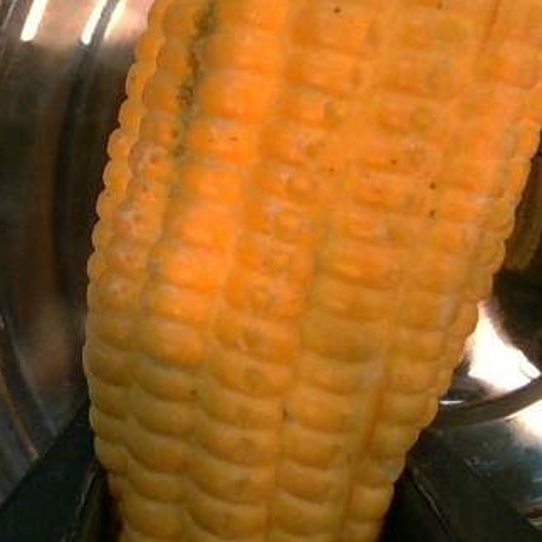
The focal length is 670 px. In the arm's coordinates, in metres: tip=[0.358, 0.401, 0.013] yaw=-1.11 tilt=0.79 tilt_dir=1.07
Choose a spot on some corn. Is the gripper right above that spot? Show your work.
Corn: at (370, 7)
Going straight down, the gripper lands at: (233, 396)
Error right in the picture ~ 0.028 m
Error up in the picture ~ 0.041 m
Picture right, in the arm's axes = (cos(yaw), sin(yaw)) = (cos(-1.11), sin(-1.11)) = (0.445, -0.896)
Picture up, in the arm's axes = (-sin(yaw), cos(yaw)) = (0.896, 0.445)
Move = error right * picture right + error up * picture up = 0.028 * (0.445, -0.896) + 0.041 * (0.896, 0.445) = (0.049, -0.007) m
Target = tip + move = (0.358, 0.401) + (0.049, -0.007) = (0.407, 0.394) m
Distance to move = sqrt(0.049**2 + (-0.007)**2) = 0.049 m
Lined up (within 0.02 m)? 0.049 >= 0.02, so no
